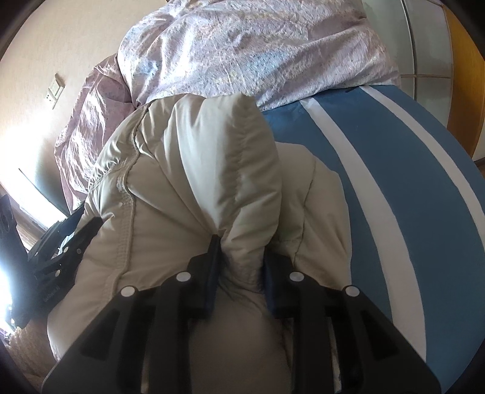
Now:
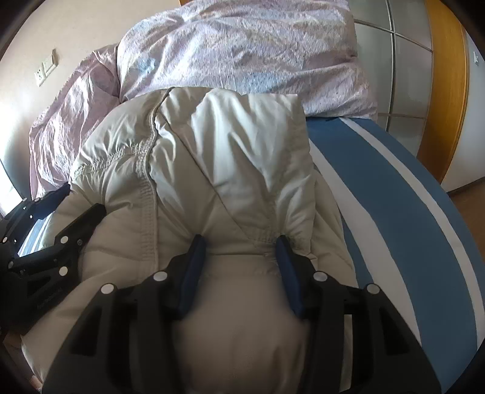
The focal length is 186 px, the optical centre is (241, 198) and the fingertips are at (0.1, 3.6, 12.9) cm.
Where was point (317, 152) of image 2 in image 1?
[336, 130]
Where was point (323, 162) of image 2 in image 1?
[342, 141]
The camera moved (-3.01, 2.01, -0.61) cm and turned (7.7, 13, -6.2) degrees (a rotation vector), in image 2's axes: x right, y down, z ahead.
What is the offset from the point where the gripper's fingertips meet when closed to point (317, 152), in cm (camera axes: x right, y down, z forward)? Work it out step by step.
Same point in image 1: (336, 130)
Lens distortion: too large to triangulate
Depth: about 25.6 cm
Right of the camera: about 11.4 cm
Down from the camera: about -6.8 cm
Offset = (right, down, depth) - fingertips = (11.4, -6.8, 25.6) - (0.1, 3.6, 12.9) = (11.3, -10.4, 12.7) cm
Would closing now pinch that exact spot? no
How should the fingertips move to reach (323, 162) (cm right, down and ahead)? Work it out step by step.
Same point in image 1: (342, 141)
Lens distortion: too large to triangulate
Depth: about 23.7 cm
Right of the camera: about 11.3 cm
Down from the camera: about -4.9 cm
Offset = (right, down, depth) - fingertips = (11.3, -4.9, 23.7) - (0.1, 3.6, 12.9) = (11.2, -8.5, 10.8) cm
Would closing now pinch that exact spot? no
